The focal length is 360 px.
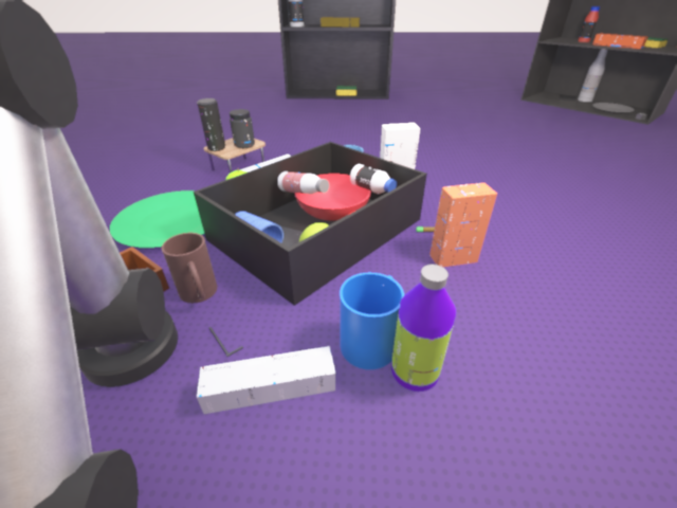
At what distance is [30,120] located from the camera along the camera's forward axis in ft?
1.04

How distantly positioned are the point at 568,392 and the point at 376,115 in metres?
1.33

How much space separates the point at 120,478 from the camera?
1.114 ft

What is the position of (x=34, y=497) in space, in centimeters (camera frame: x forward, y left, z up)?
(28.5, 24.1, -19.3)

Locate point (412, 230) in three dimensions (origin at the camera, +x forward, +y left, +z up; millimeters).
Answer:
(830, -170, 55)

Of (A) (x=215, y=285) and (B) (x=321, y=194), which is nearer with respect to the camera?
(A) (x=215, y=285)

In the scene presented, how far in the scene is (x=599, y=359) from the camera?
1.778ft

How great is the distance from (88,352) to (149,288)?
0.13 m

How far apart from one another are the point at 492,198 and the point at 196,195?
1.868ft

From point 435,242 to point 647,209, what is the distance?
61.9cm

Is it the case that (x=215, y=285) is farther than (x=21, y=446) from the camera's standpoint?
Yes

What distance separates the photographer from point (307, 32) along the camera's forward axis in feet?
5.77

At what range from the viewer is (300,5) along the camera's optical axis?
1.62 m

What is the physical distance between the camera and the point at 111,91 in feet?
6.40

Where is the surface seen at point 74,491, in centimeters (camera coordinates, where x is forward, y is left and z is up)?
(29.2, 21.5, -19.3)

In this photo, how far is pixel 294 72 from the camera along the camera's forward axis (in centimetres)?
186.9

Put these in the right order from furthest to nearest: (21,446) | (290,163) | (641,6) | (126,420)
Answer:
(641,6)
(290,163)
(126,420)
(21,446)

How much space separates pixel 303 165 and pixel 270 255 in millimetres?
377

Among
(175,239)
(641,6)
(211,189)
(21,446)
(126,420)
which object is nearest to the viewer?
(21,446)

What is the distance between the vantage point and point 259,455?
1.422ft

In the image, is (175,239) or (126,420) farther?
(175,239)

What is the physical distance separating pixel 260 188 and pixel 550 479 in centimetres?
73.4

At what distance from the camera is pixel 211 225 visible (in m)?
0.74
